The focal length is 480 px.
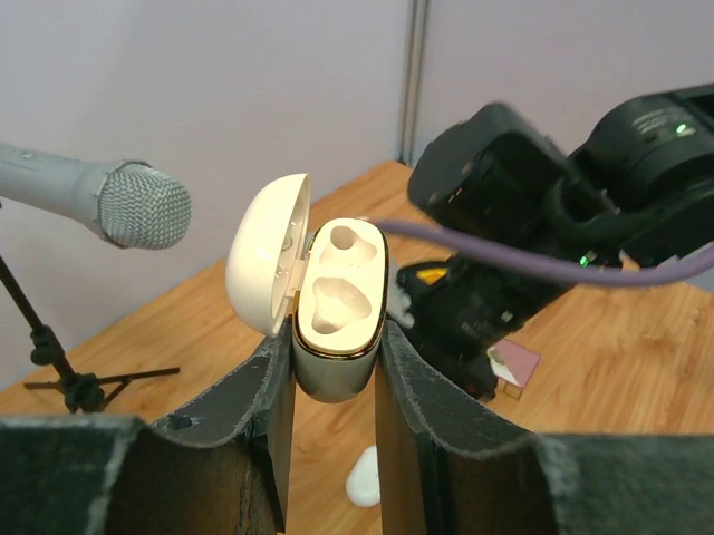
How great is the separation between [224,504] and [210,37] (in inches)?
25.88

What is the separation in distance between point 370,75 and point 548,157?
70.5 centimetres

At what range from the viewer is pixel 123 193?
0.243 meters

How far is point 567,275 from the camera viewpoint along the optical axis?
0.809ft

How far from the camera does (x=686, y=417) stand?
0.580 metres

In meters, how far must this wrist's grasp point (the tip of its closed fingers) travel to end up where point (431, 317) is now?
0.167

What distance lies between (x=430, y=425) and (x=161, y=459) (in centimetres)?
4.7

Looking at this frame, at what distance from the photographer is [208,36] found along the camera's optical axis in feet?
1.967

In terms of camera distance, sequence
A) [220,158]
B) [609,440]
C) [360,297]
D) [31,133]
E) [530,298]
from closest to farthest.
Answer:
[609,440] < [360,297] < [530,298] < [31,133] < [220,158]

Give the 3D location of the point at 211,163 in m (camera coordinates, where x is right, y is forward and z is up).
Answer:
(-0.209, 0.687, 0.150)

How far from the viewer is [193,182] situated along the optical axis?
0.678 m

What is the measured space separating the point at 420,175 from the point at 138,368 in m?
0.505

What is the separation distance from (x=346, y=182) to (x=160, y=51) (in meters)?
0.460

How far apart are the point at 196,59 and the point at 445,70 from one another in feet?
1.620

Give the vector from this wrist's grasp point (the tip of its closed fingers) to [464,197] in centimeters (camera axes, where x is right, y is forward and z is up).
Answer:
(5.9, 9.2, 5.3)

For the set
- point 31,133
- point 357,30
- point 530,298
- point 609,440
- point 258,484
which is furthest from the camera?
point 357,30

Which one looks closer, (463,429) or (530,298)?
(463,429)

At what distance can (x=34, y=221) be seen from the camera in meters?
0.532

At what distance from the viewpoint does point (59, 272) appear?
0.581 metres

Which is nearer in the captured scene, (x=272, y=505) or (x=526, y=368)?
(x=272, y=505)

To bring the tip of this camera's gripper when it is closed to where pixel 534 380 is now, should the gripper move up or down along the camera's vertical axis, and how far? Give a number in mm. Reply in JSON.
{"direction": "down", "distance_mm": 125}

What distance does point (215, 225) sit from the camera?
74.6cm

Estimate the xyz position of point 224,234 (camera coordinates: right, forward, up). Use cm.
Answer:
(-21.2, 76.8, 5.3)

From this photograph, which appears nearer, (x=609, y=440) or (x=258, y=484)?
(x=609, y=440)

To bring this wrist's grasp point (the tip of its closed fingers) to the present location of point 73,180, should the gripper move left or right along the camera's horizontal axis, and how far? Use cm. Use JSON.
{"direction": "left", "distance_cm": 15.1}

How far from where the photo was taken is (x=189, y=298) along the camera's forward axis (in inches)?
27.99

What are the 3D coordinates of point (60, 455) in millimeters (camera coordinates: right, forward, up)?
(-20, 31, -13)
